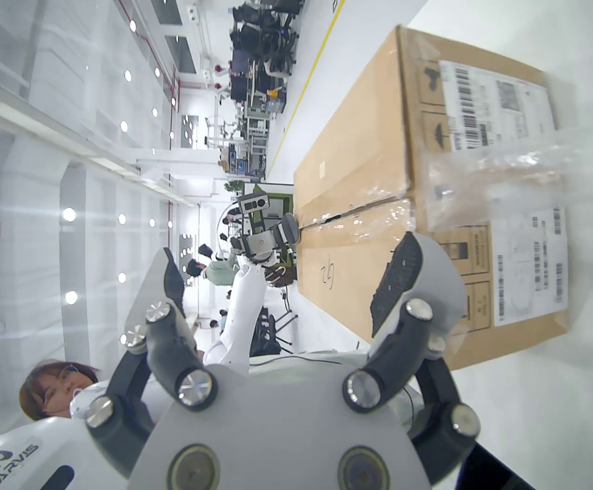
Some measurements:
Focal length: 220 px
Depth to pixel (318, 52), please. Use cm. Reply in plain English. Pixel (318, 52) appears at a camera distance of 231.3 cm.
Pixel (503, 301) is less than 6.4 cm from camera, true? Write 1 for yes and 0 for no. 0
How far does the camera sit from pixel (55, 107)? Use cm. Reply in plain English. The estimated depth of pixel (55, 107) from the camera is 285.7 cm.
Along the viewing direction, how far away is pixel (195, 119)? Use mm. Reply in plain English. From where the picture was taken, pixel (195, 119) is about 5784 mm away.
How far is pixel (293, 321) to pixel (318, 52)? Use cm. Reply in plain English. The Euclidean distance from pixel (293, 321) to pixel (318, 52) measures 346.1 cm.
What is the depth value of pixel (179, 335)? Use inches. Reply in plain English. Pixel (179, 335) has a depth from the camera of 2.9 in.
